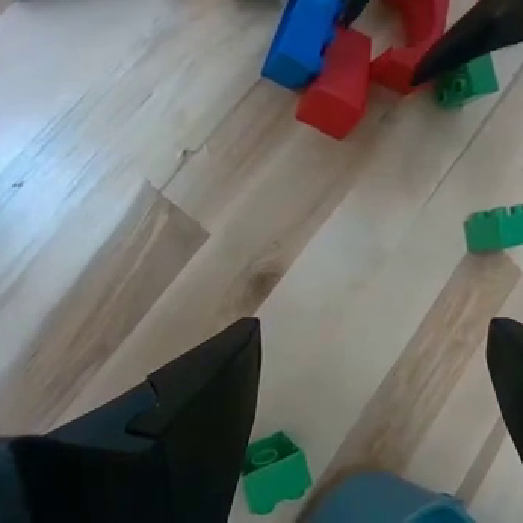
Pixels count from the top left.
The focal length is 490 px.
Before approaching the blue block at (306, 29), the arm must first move 2 cm left and 8 cm up.
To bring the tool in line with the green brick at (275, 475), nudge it left.
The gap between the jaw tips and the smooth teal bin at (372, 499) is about 16 cm.
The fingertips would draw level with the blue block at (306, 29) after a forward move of 16 cm.
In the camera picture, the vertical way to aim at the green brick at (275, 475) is down.
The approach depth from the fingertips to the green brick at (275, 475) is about 8 cm.
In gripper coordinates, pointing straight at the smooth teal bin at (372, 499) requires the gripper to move down.
